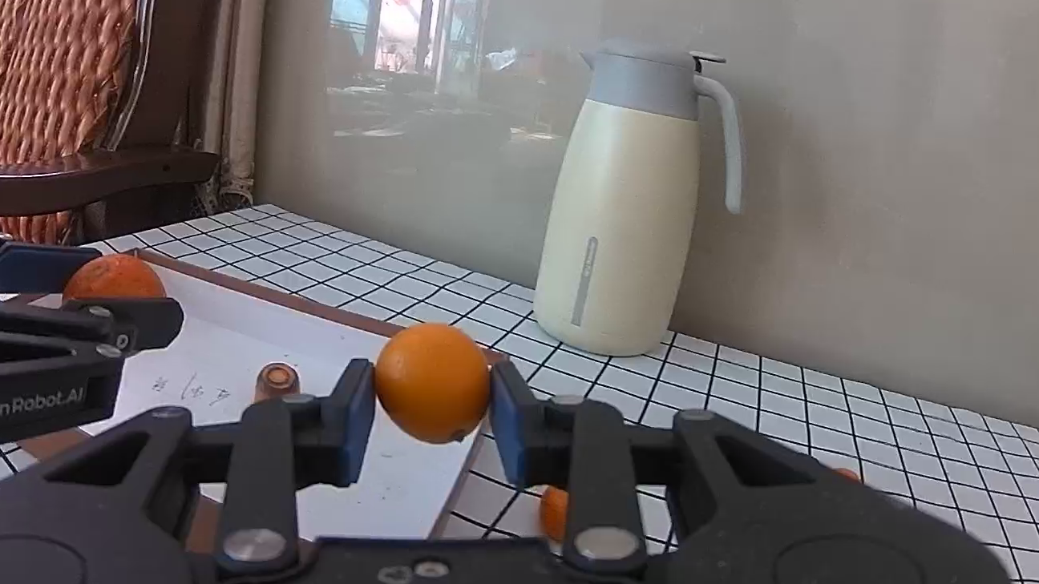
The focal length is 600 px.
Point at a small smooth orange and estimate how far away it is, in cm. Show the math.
Position in the image: (431, 374)
Edges: (432, 323), (432, 442)
Apparent span = 442 - 323 = 119 px
Real span ≈ 2.9 cm
Distance = focal length * real span / apparent span = 600 * 2.9 / 119 = 14.6 cm
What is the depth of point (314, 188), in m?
0.84
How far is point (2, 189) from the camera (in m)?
0.54
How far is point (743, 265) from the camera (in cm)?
56.1
